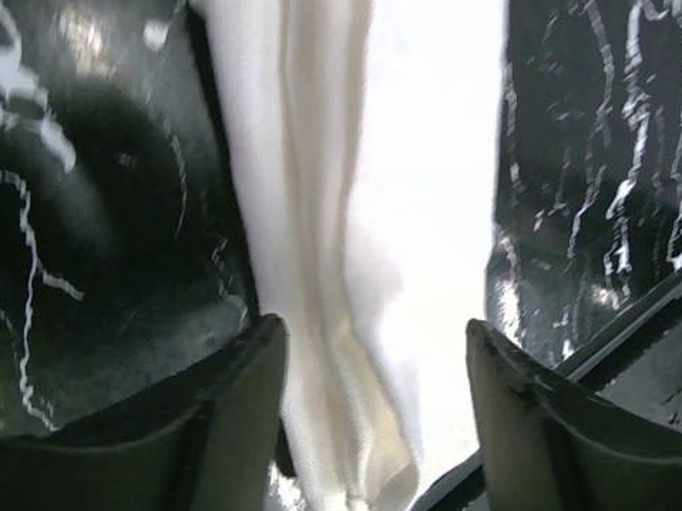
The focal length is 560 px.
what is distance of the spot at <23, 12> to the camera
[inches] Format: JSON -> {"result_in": 4.6}
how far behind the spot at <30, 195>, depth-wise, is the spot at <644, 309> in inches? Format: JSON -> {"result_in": 7.3}
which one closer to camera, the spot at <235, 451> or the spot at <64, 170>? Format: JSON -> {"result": "spot at <235, 451>"}
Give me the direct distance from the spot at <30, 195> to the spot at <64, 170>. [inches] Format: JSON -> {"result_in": 0.4}
